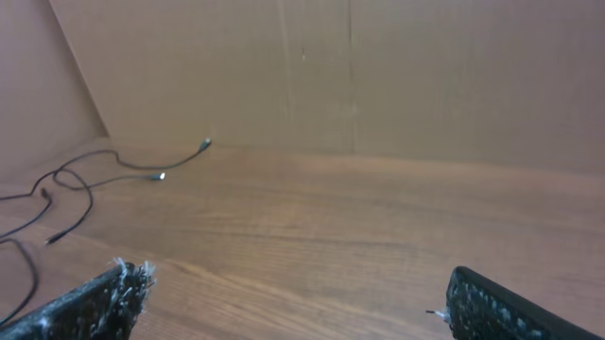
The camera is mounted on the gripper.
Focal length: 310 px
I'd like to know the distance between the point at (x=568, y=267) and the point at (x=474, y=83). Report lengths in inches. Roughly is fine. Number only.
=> 12
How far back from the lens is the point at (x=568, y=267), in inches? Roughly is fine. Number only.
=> 15
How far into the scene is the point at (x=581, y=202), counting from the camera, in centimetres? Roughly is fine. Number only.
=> 46
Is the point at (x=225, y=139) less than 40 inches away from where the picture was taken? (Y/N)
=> Y
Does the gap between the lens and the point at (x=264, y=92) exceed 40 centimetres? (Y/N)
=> Y
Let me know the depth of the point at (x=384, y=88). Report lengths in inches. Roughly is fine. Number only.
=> 23
